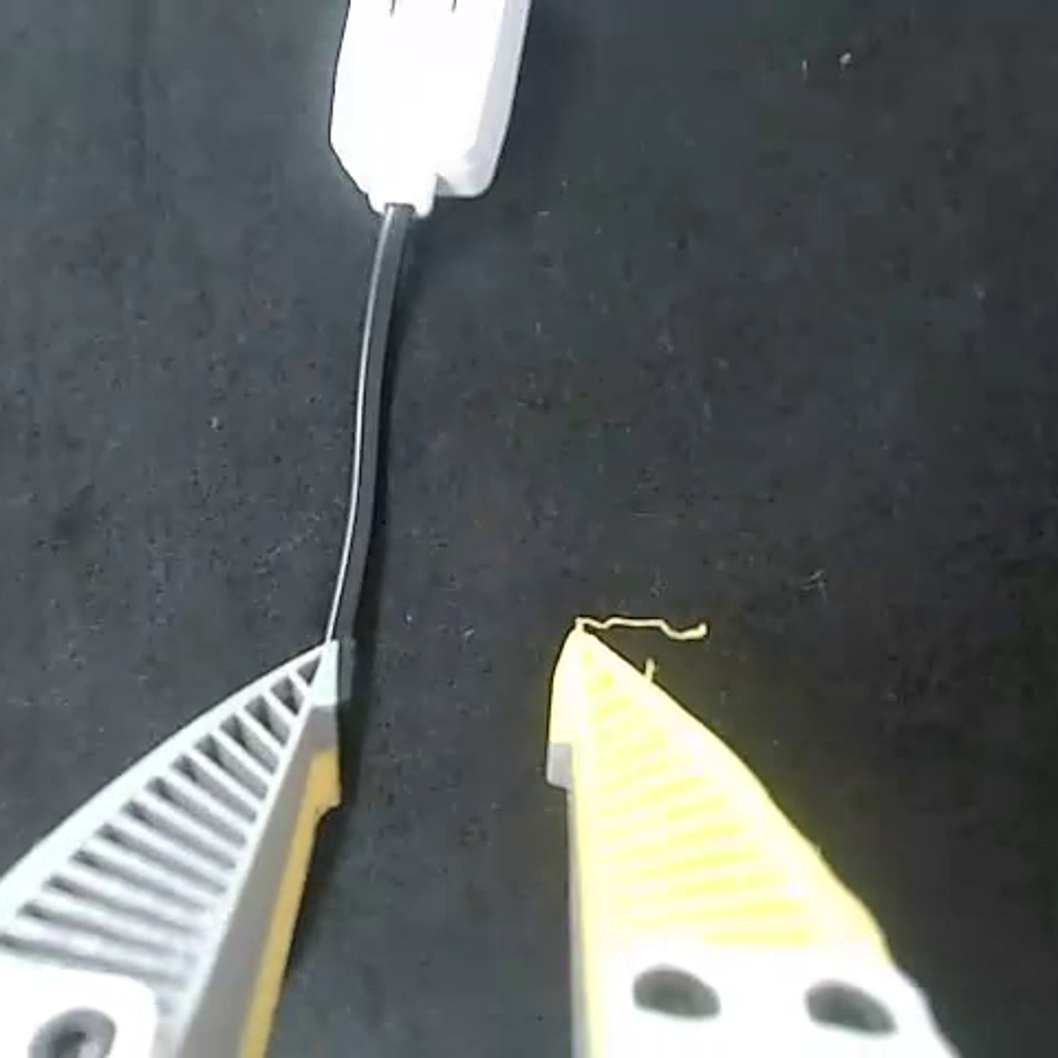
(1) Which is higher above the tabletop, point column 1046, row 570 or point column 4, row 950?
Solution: Point column 4, row 950 is higher.
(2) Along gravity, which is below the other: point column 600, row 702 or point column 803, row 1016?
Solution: It's point column 600, row 702.
